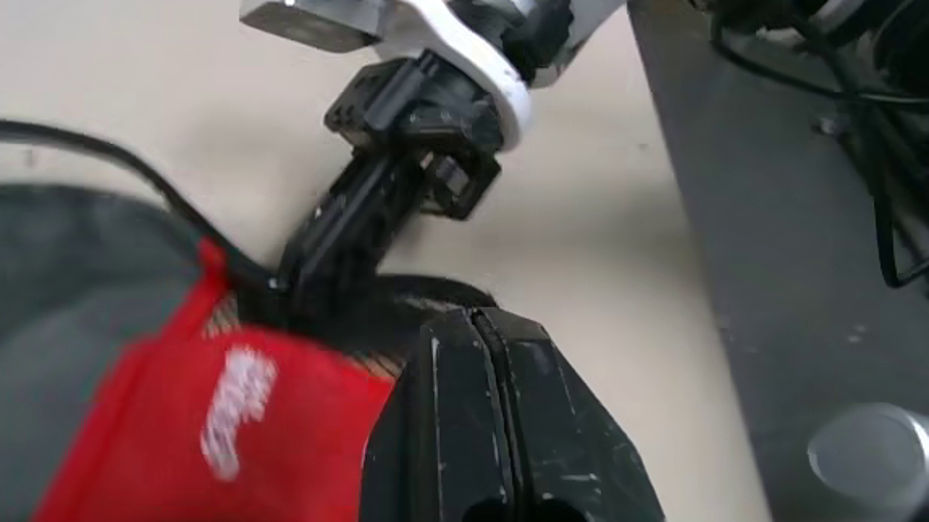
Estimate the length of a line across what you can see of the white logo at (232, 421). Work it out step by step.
True size: about 4.0 cm
Endpoints: (215, 475), (255, 352)
Apparent size = sqrt((255 - 215)^2 + (475 - 352)^2) = 129 px
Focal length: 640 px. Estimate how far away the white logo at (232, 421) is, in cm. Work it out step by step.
Distance = focal length * true size / apparent size = 640 * 4.0 / 129 = 19.8 cm
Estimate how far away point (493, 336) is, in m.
0.081
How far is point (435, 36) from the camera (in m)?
0.207
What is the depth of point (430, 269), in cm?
28.0
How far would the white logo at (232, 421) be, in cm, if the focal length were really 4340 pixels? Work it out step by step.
Distance = focal length * true size / apparent size = 4340 * 4.0 / 129 = 134.6 cm
